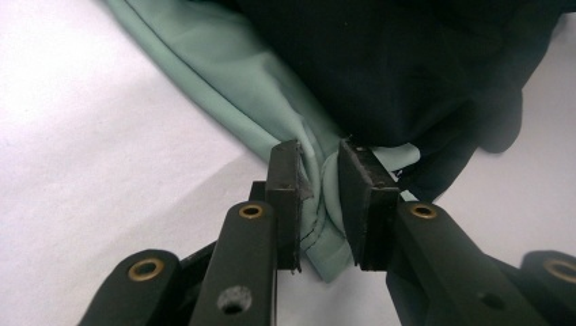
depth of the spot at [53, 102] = 4.3 in
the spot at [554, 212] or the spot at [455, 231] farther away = The spot at [554, 212]
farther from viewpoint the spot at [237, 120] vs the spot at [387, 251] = The spot at [237, 120]
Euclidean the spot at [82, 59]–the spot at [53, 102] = 0.9 in
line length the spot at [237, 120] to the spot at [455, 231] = 2.9 in
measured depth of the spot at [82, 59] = 4.7 in
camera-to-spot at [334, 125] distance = 4.1 in
